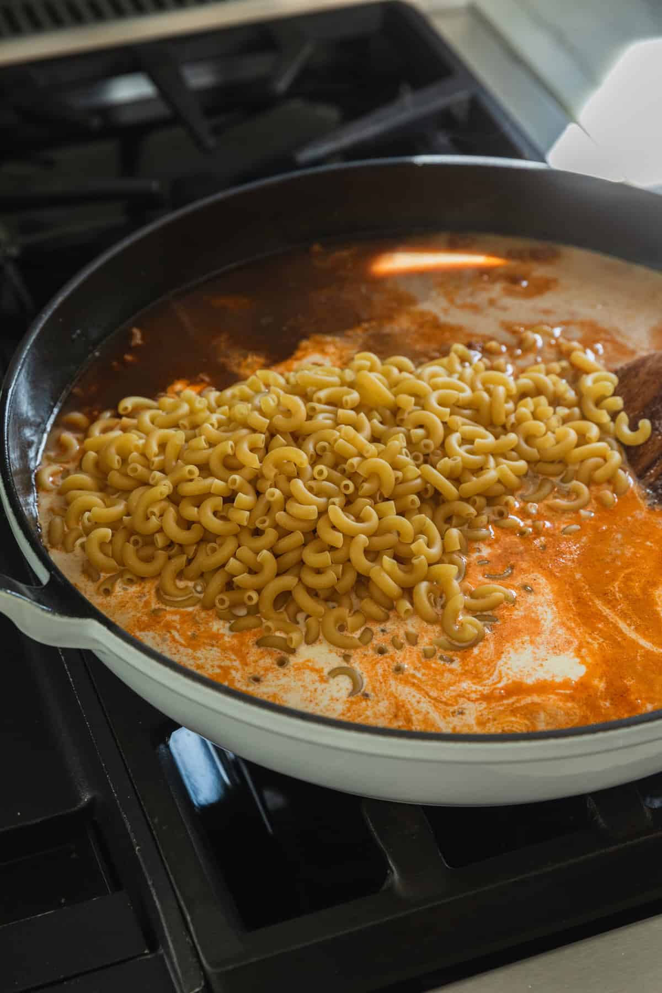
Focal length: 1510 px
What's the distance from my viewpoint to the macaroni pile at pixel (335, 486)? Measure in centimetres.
55.8cm
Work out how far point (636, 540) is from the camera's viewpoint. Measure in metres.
0.572m
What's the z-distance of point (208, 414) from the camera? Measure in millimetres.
582mm
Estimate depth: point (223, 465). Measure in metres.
0.562m
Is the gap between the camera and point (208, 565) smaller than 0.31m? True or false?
false
